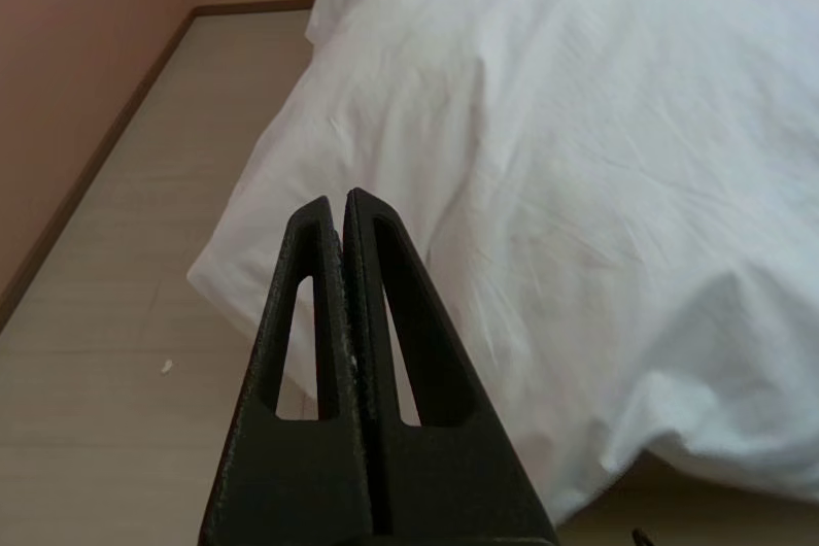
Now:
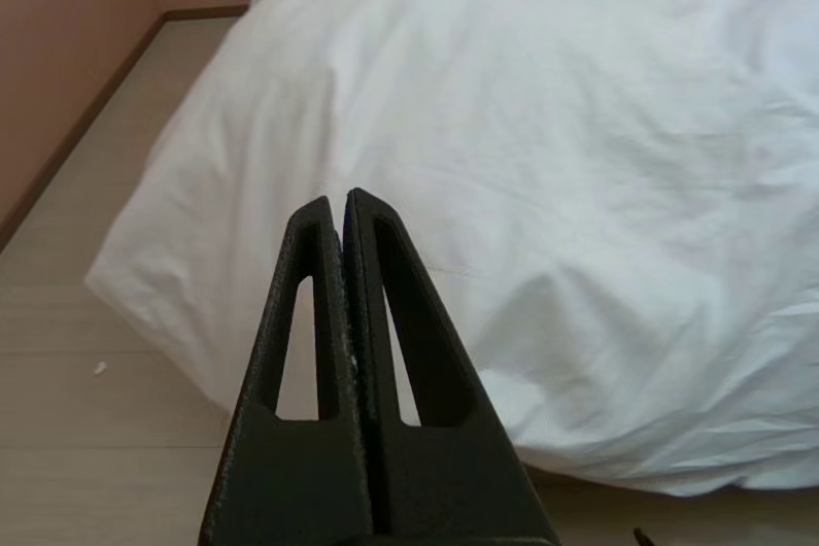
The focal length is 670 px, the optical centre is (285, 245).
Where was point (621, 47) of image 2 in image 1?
[794, 38]
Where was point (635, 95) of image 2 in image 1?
[813, 87]
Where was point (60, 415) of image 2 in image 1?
[130, 415]
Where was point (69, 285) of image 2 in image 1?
[125, 282]
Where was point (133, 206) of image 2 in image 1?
[246, 200]
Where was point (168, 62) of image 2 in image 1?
[202, 58]
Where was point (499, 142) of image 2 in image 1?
[669, 135]
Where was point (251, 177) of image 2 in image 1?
[386, 171]
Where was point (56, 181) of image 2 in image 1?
[100, 177]
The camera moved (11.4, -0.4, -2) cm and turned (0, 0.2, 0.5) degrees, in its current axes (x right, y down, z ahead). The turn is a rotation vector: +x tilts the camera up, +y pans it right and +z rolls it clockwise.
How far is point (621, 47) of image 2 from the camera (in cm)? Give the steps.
Match in image 1: (794, 38)
Lens distortion: small
Corrected for the turn = (794, 38) rotated by (0, -0.2, -0.5) degrees = (789, 34)
Shift in x = 789 − 621 = 168 px
Pixels from centre = 789 − 285 = 504 px
Depth = (focal length × move right − pixels from centre × move ahead) / shift = (670 × 11.4 − 504 × (-2)) / 168 = (7638 − (-1008)) / 168 = 8646 / 168 = 51.5 cm
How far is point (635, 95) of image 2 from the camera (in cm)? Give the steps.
Match in image 1: (813, 87)
Lens distortion: small
Corrected for the turn = (813, 87) rotated by (0, -0.2, -0.5) degrees = (808, 83)
Shift in x = 808 − 635 = 173 px
Pixels from centre = 808 − 285 = 523 px
Depth = (focal length × move right − pixels from centre × move ahead) / shift = (670 × 11.4 − 523 × (-2)) / 173 = (7638 − (-1046)) / 173 = 8684 / 173 = 50.2 cm
